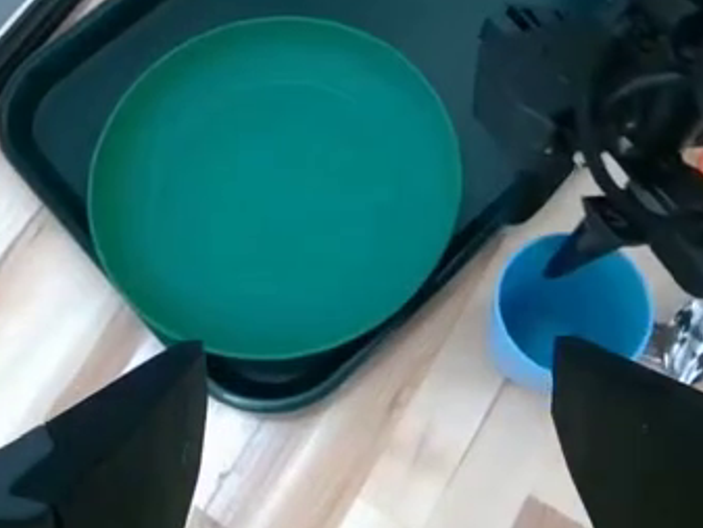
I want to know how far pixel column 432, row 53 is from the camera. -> 53.2 cm
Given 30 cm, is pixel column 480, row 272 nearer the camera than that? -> no
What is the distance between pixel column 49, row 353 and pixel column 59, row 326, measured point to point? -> 2.0 cm
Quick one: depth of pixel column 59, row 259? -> 48.2 cm
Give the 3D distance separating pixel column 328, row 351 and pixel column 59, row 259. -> 21.3 cm
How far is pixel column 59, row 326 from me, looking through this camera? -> 46.5 cm
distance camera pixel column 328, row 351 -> 43.5 cm
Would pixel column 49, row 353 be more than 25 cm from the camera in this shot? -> yes
